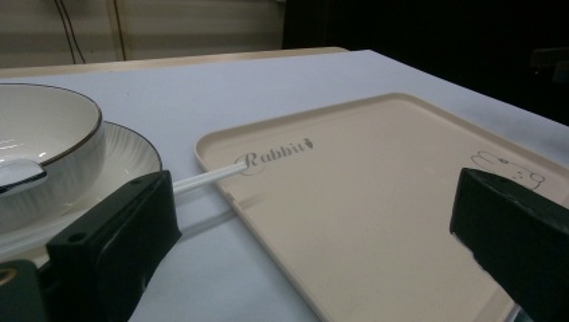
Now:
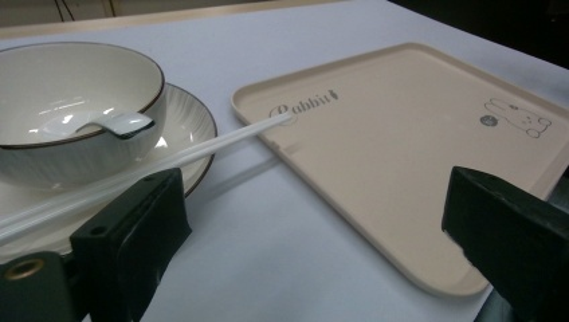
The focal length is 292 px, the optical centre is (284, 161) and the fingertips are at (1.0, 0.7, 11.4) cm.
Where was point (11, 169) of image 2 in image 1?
out of view
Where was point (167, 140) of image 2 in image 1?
[103, 184]
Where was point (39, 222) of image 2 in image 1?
out of view
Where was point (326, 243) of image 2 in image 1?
[269, 318]
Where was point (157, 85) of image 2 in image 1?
[93, 124]
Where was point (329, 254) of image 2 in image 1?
out of view
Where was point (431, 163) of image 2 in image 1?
[407, 220]
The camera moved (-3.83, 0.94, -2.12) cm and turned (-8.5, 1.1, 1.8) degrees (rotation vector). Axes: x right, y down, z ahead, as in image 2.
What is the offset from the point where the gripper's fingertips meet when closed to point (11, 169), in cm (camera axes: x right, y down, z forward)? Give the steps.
Match in image 1: out of view, so can't triangulate
Estimated depth: about 14.1 cm
Right of the camera = (x - centre x) * depth / focal length = (11 - 284) * 14.1 / 292 = -13.2 cm
Down from the camera = (y - centre y) * depth / focal length = (169 - 161) * 14.1 / 292 = 0.4 cm
Offset = (right, down, depth) - fingertips = (-13.2, 0.4, 14.1) - (1.0, 0.7, 11.4) = (-14.2, -0.3, 2.7) cm
Between the fingers? no
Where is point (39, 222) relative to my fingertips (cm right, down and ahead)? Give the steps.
Match in image 1: out of view, so can't triangulate
Estimated depth: about 15.1 cm
Right of the camera = (x - centre x) * depth / focal length = (39 - 284) * 15.1 / 292 = -12.7 cm
Down from the camera = (y - centre y) * depth / focal length = (222 - 161) * 15.1 / 292 = 3.2 cm
Offset = (right, down, depth) - fingertips = (-12.7, 3.2, 15.1) - (1.0, 0.7, 11.4) = (-13.7, 2.5, 3.7) cm
Between the fingers? no
